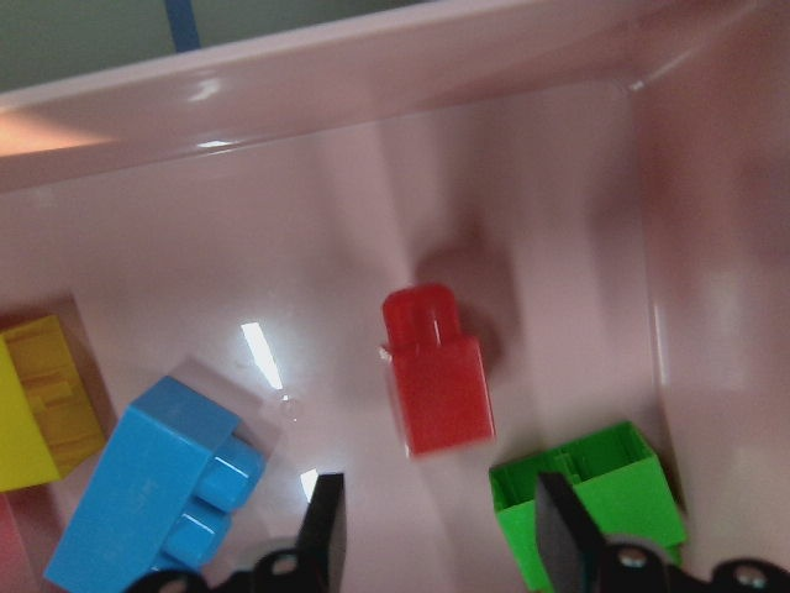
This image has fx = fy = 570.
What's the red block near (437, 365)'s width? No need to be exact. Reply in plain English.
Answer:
About 30mm.
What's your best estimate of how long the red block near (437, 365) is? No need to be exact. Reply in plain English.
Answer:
It measures roughly 57mm.
